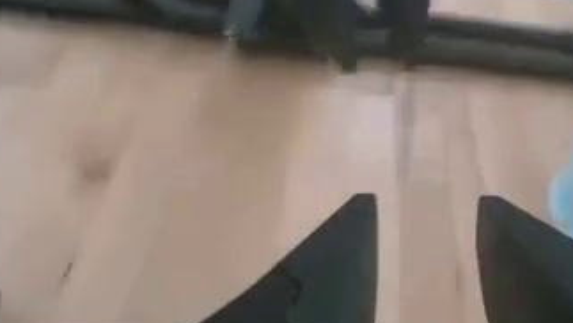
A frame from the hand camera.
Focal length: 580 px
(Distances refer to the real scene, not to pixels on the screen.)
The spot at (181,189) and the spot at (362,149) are seventeen centimetres apart.
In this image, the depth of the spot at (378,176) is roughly fifty-two centimetres.
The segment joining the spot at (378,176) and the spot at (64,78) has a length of thirty-two centimetres.
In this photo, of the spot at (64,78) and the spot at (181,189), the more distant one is the spot at (64,78).
